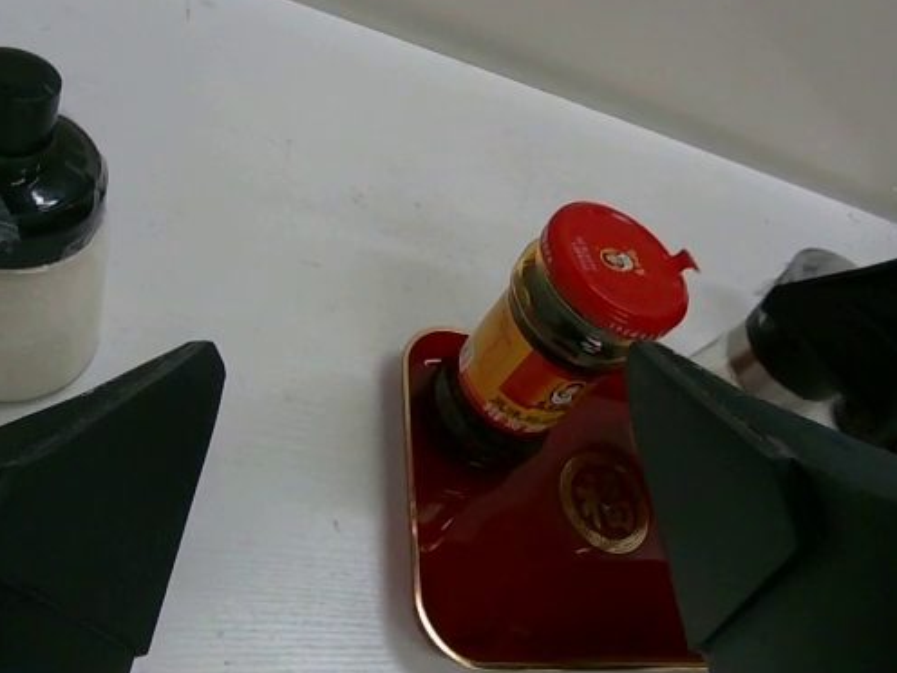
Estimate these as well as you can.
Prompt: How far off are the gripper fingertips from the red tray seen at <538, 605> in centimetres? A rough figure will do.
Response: 22 centimetres

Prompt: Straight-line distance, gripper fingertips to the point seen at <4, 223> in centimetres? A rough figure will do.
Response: 15 centimetres

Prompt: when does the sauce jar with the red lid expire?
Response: can't tell from the photo

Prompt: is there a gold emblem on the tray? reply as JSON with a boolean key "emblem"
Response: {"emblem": true}

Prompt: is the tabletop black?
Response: no, it's white

